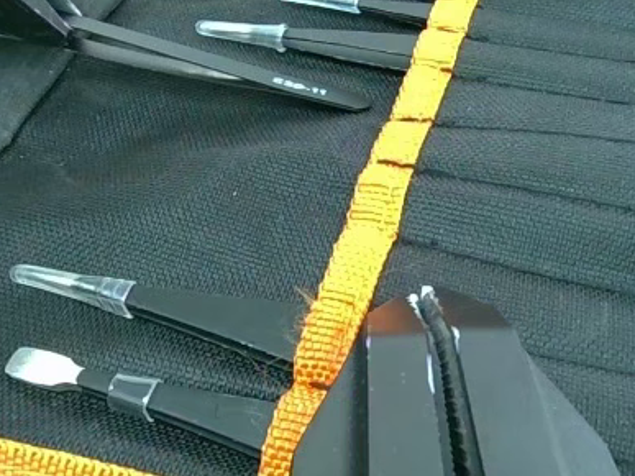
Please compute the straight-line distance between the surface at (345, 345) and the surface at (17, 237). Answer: The surface at (345, 345) and the surface at (17, 237) sit about 7 cm from each other.
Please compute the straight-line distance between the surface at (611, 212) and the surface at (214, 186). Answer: The surface at (611, 212) and the surface at (214, 186) sit about 8 cm from each other.
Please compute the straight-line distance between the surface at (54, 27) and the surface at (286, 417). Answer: The surface at (54, 27) and the surface at (286, 417) sit about 10 cm from each other.
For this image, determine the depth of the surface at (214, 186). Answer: The estimated depth of the surface at (214, 186) from the camera is 13 cm.
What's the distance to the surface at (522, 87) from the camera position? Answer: The surface at (522, 87) appears at a camera distance of 14 cm.
